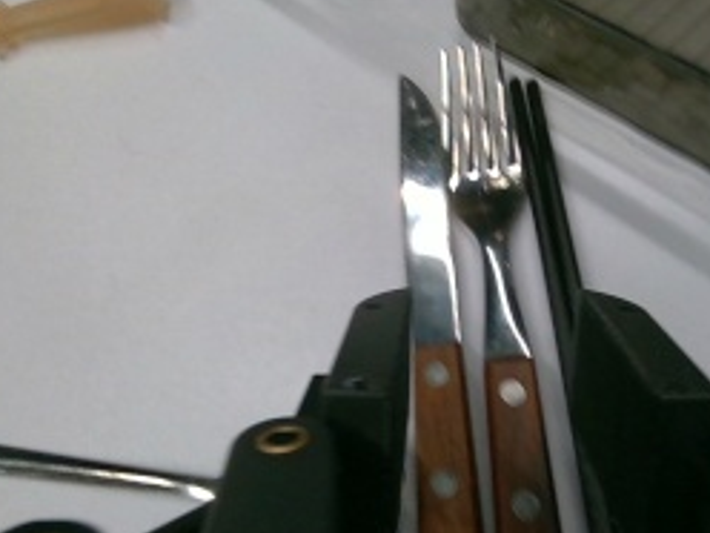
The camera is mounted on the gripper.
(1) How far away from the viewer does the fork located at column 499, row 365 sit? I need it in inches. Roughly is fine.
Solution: 6
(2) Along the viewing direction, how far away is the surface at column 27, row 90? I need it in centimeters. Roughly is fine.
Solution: 27
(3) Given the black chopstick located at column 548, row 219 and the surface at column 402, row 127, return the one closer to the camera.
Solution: black chopstick located at column 548, row 219
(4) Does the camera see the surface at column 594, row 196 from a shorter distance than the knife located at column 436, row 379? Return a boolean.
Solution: False
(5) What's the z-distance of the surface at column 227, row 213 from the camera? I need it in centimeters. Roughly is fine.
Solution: 21
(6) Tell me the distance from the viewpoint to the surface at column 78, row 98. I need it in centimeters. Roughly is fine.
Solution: 26
